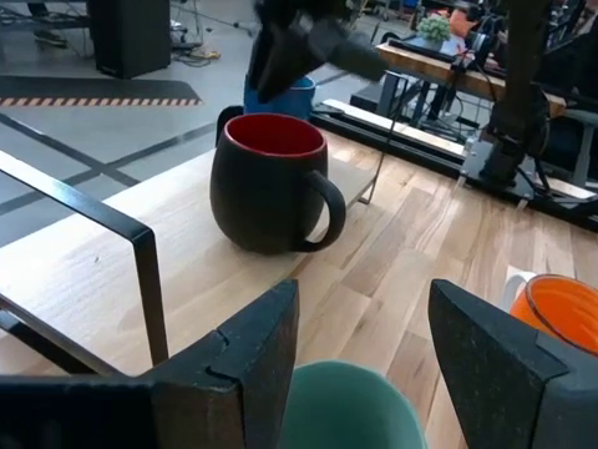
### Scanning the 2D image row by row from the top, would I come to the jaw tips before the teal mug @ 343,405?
yes

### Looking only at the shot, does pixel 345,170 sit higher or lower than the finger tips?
higher

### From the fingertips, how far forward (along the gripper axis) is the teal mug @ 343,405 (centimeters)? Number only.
9.1

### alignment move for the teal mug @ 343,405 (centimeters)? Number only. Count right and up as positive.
[-0.4, -12.4]

